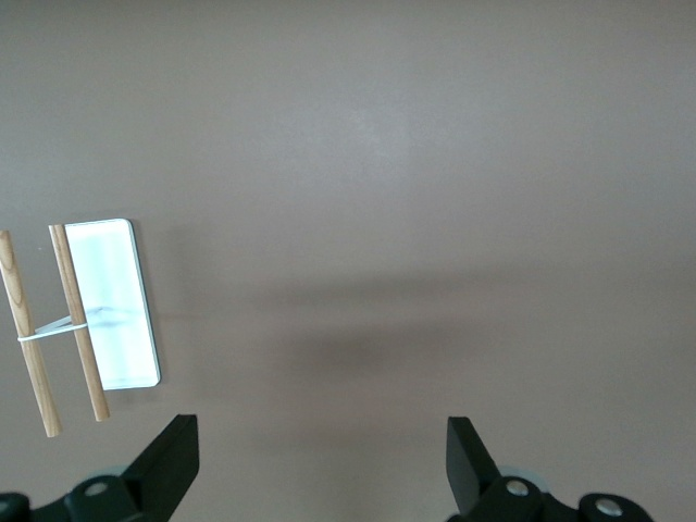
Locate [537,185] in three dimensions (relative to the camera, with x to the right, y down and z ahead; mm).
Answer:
(233, -100, 525)

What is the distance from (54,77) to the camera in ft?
1.768

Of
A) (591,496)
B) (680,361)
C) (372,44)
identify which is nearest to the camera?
(591,496)

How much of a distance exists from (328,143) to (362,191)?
7.5 centimetres

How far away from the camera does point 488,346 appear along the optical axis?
0.567 metres

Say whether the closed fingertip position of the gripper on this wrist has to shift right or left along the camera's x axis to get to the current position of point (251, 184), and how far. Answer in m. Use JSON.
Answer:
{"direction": "left", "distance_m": 0.119}

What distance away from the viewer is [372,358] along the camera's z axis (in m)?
0.580

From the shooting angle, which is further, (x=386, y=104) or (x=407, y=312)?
(x=407, y=312)

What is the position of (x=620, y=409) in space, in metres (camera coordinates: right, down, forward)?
(0.368, 0.197, 0.571)

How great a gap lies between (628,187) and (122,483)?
595mm

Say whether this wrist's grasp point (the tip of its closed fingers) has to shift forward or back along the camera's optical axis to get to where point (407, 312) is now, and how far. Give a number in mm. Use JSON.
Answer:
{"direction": "forward", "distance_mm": 401}

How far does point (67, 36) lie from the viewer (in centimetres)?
52.9

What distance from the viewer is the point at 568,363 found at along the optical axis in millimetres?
564

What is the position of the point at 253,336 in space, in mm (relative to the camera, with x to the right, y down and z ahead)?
(-135, 99, 586)

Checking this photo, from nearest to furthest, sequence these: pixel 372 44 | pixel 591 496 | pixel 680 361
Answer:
pixel 591 496 < pixel 372 44 < pixel 680 361

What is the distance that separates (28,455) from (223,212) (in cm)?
49.7

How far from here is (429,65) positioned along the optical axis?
50.7cm

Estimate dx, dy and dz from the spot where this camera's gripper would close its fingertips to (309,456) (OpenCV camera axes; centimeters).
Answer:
(-5.1, 21.7, 45.0)

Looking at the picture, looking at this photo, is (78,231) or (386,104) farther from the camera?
(78,231)

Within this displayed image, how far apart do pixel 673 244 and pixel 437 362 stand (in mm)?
333

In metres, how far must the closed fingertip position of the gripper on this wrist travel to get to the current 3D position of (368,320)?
0.408

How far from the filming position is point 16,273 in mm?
460

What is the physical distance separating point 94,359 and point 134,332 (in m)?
0.089

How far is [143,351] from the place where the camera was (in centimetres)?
59.7

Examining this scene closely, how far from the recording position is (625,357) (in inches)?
21.95

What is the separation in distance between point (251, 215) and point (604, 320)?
0.483m

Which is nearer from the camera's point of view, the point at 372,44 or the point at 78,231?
the point at 372,44
